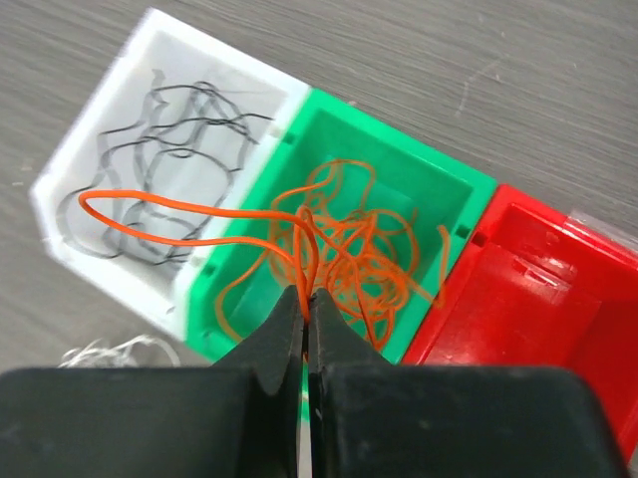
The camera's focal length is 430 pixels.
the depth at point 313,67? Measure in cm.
Around 34.3 cm.
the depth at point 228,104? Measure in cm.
Around 30.2 cm.
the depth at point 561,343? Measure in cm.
Around 29.4 cm.
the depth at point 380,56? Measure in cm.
Around 33.9 cm.
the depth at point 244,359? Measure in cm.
Around 8.3 cm.
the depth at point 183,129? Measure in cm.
Around 33.5 cm.
